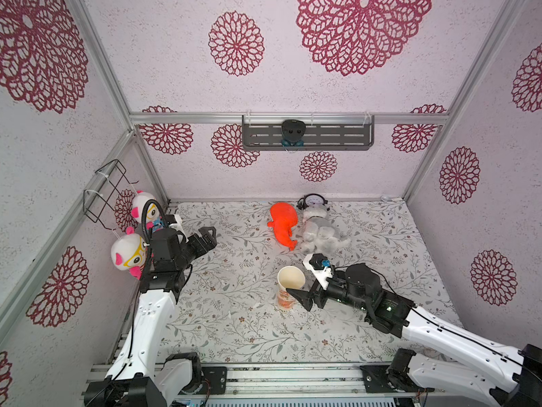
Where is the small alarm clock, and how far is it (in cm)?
(309, 199), 121.6 cm
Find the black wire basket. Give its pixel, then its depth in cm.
(101, 200), 76.9 cm
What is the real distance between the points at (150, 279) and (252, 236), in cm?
57.7
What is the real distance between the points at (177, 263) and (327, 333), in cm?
53.9
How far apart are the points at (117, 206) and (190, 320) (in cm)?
48.0
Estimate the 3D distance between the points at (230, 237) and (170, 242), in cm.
50.5
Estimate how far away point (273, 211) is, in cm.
110.1
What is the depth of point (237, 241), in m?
1.087
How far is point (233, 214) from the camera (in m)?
1.185
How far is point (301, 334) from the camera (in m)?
0.848
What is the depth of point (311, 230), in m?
0.971
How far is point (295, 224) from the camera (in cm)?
111.8
